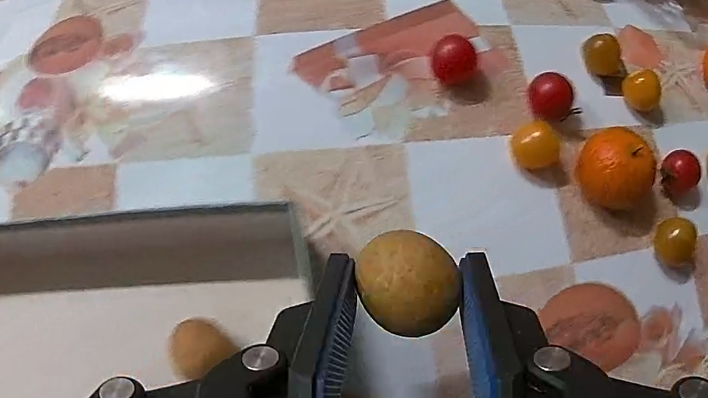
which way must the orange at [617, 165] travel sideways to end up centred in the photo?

left

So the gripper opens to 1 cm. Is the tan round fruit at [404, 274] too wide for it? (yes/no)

yes

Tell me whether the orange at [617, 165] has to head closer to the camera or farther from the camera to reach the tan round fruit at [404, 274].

closer

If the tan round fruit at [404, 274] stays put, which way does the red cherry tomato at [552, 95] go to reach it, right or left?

left

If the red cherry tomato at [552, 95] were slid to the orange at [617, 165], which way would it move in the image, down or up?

down

